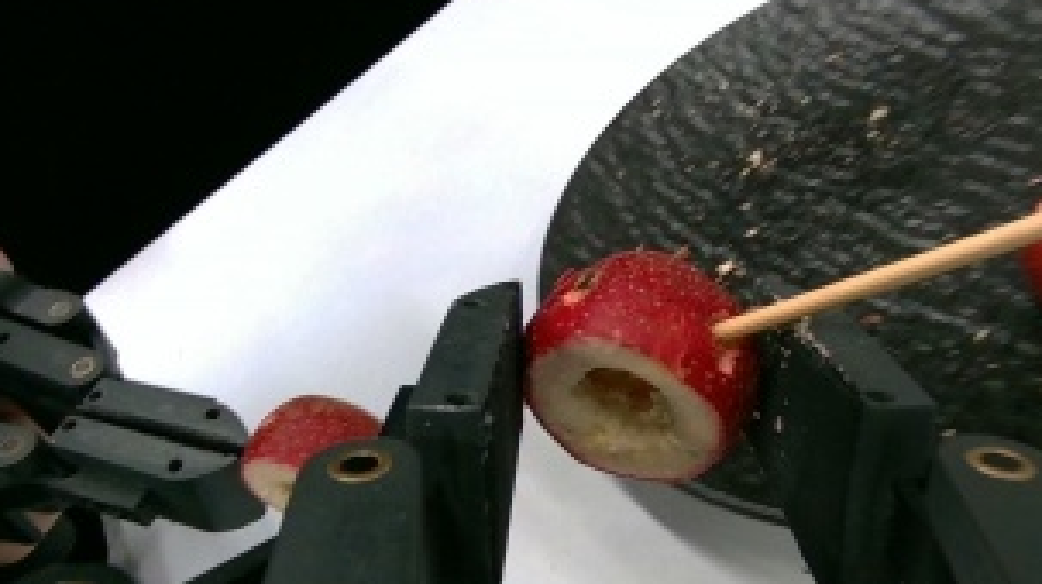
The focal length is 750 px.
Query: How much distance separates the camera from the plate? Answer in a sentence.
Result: It's about 20.6 centimetres away.
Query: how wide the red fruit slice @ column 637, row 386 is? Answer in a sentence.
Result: It's about 2.9 centimetres across.
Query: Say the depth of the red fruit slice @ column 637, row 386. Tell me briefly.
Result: Roughly 9.8 centimetres from the viewpoint.
